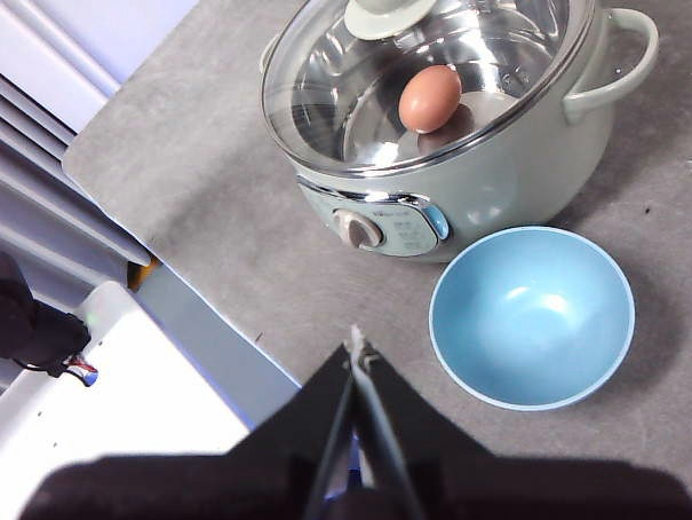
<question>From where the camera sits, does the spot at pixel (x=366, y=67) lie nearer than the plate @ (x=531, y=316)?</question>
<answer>No.</answer>
